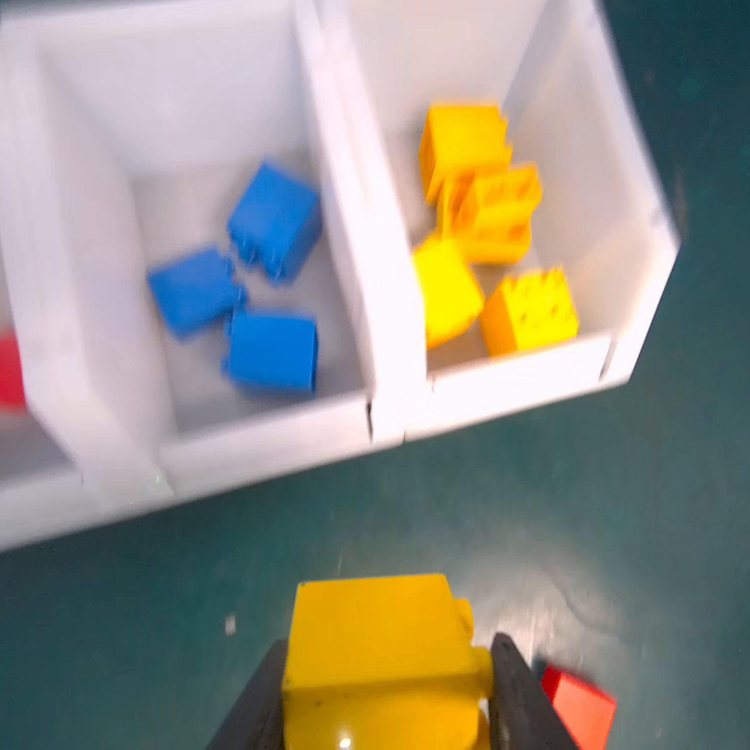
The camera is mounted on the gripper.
### I'm wondering how far the blue brick seen at (272,339) is from the blue lego seen at (277,214). Roughly is fine.
Approx. 59mm.

### Ignore everything else; how wide is the blue brick seen at (272,339)? Roughly is fine.
Approx. 40mm.

### distance from camera to the blue lego seen at (277,214)? Roughly is fine.
Approx. 203mm.

### Find the distance between the blue brick seen at (272,339) and the camera. Roughly is fine.
Approx. 192mm.

